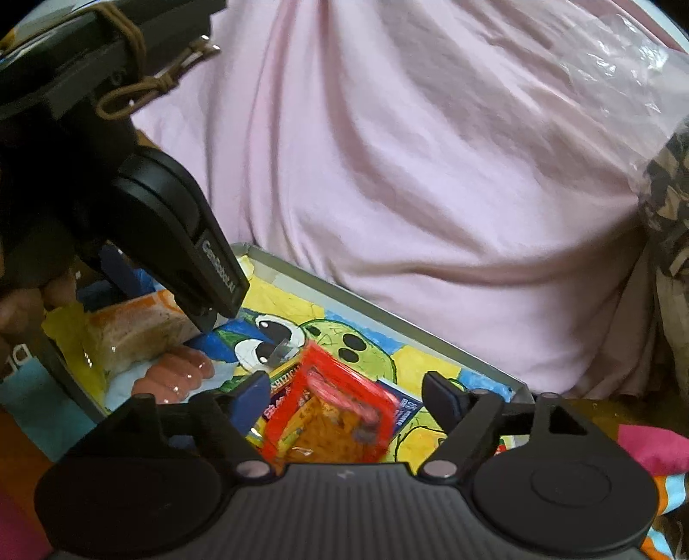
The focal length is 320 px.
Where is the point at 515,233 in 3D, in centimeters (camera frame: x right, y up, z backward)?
(18.9, 7.4, -31.9)

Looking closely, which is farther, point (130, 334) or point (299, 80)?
point (299, 80)

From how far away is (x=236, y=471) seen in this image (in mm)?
54

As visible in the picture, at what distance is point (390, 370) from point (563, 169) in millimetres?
348

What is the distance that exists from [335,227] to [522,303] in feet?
0.770

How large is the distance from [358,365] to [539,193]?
1.011 ft

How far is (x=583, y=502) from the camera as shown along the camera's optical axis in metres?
0.037

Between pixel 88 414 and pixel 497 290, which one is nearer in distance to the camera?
pixel 88 414

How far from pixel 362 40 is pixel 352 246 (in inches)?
11.03

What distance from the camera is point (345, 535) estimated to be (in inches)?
1.55

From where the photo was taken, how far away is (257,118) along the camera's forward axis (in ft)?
1.059

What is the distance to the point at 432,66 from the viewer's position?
1.030ft

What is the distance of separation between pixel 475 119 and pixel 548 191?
131 mm

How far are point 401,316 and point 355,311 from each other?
0.049m

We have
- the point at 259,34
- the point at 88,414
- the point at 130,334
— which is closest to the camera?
the point at 88,414

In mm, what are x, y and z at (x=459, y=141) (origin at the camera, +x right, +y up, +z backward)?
(135, 190, -336)

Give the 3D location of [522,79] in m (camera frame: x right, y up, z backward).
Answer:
(0.248, 0.312, -0.321)

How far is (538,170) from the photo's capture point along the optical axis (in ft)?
1.105

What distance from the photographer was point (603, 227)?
0.306 meters

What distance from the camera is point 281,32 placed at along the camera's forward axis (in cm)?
31.1

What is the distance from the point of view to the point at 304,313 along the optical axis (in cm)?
32.4

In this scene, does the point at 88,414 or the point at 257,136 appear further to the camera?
the point at 257,136

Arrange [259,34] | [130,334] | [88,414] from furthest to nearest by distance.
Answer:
1. [259,34]
2. [130,334]
3. [88,414]
